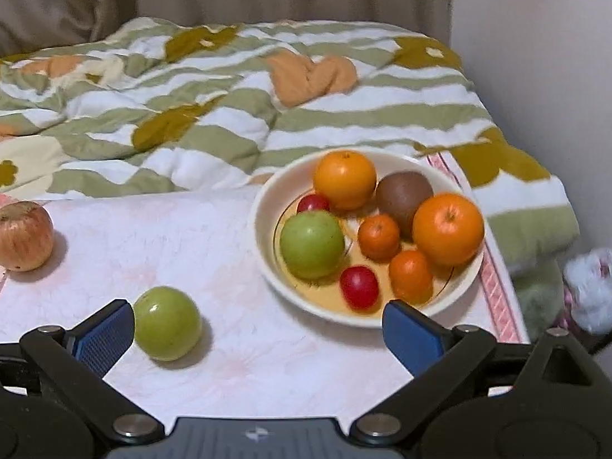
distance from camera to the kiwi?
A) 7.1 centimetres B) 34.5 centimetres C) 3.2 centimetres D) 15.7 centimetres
B)
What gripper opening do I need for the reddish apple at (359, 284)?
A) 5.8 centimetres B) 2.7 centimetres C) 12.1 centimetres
B)
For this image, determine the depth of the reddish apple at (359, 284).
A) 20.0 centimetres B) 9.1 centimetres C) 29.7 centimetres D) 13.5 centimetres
C)
